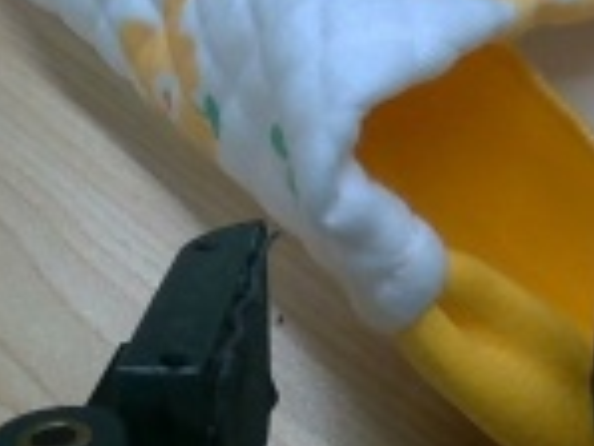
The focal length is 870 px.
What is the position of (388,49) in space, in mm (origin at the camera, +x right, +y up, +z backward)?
(13, 24, -118)

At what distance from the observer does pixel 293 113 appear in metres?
0.110

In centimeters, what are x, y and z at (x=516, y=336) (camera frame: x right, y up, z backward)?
(2.7, -1.4, -10.3)

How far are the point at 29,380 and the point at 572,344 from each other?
0.091 metres

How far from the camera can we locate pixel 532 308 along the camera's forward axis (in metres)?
0.105

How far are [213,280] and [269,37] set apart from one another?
0.051 m

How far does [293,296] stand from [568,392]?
63mm

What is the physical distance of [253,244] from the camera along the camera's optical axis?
9.7 centimetres

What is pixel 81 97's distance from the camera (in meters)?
0.185

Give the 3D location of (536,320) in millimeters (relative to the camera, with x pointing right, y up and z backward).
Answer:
(29, -12, -104)

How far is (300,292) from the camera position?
0.502ft

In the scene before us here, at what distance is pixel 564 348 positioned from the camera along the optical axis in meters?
0.103

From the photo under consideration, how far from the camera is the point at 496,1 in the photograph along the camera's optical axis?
0.407 ft

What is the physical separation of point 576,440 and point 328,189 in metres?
0.041

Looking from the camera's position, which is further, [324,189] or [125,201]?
[125,201]

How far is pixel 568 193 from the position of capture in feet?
0.407

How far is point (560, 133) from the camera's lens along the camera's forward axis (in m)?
0.124

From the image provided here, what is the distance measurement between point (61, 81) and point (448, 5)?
96 mm
